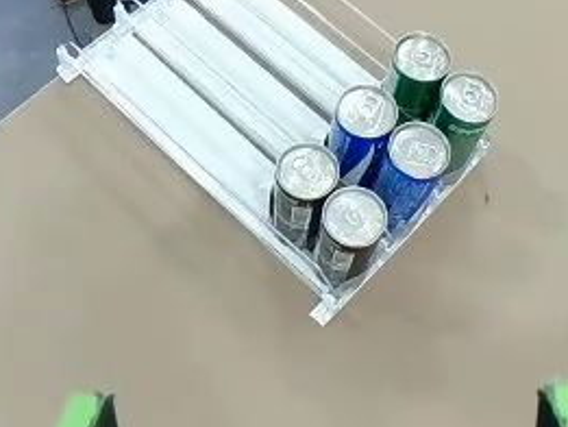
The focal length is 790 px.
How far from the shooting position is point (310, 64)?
807 millimetres

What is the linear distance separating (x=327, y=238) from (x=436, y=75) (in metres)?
0.17

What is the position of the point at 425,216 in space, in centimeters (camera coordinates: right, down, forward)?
(13.4, 0.4, 73.5)

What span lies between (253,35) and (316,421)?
0.40 metres

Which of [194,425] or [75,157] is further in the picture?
[75,157]

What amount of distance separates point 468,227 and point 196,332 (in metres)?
0.28

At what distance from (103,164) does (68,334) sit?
0.17 meters

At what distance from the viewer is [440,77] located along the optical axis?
651mm

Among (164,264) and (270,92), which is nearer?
(164,264)

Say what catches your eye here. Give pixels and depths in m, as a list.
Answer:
- lanes [201, 42]: 0.809 m

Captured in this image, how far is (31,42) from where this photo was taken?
1.84 meters

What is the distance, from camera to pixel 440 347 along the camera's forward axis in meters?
0.71

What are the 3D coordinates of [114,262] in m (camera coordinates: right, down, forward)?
(-0.158, 0.046, 0.718)

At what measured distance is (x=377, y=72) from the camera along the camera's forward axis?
813 mm

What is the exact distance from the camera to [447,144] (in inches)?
24.65

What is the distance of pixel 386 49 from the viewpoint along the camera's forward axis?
0.83 m

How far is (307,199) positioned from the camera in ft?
2.02

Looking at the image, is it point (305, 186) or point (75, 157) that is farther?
point (75, 157)
